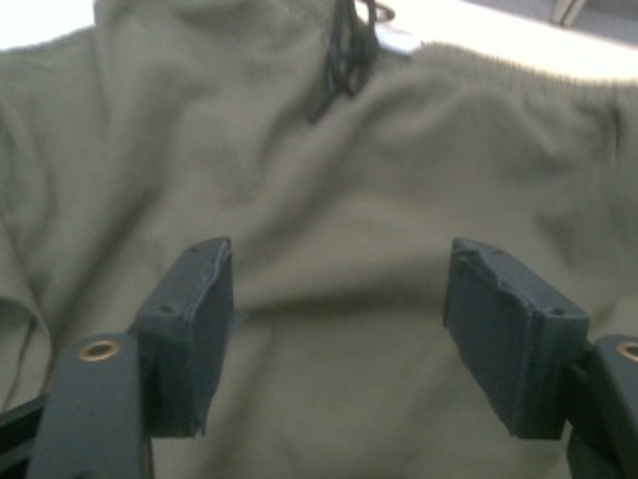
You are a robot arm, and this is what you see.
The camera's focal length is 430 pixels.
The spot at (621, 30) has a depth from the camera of 146 centimeters.
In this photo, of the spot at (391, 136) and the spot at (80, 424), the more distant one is the spot at (391, 136).
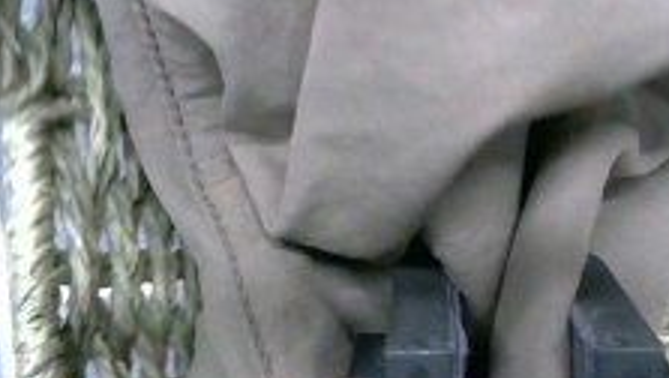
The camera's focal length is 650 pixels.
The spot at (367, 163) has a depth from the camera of 9 centimeters.
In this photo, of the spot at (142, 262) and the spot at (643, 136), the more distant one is the spot at (142, 262).
